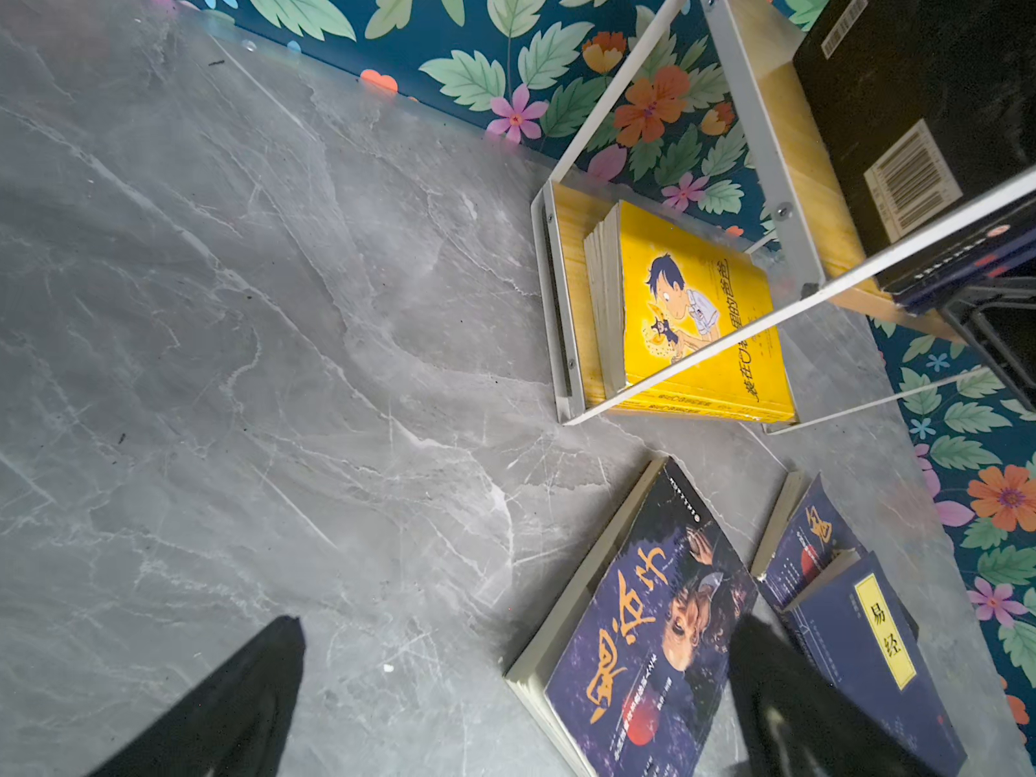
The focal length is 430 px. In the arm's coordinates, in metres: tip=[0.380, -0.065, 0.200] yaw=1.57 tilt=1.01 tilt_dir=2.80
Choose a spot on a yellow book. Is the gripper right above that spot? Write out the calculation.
Yellow book: at (680, 289)
Where the gripper would land: (355, 632)
Error right in the image ≈ 0.213 m
Error up in the image ≈ 0.241 m
Image right, in the arm's axes = (cos(yaw), sin(yaw)) = (cos(1.57), sin(1.57)) = (0.001, 1.000)
Image up, in the arm's axes = (-sin(yaw), cos(yaw)) = (-1.000, 0.001)
Move = error right × image right + error up × image up = 0.213 × (0.001, 1.000) + 0.241 × (-1.000, 0.001) = (-0.241, 0.213) m
Goal = tip + move = (0.380, -0.065) + (-0.241, 0.213) = (0.139, 0.148) m
Distance to move = √((-0.241)² + 0.213²) = 0.322 m
Lined up (within 0.02 m)? 0.322 ≥ 0.02, so no
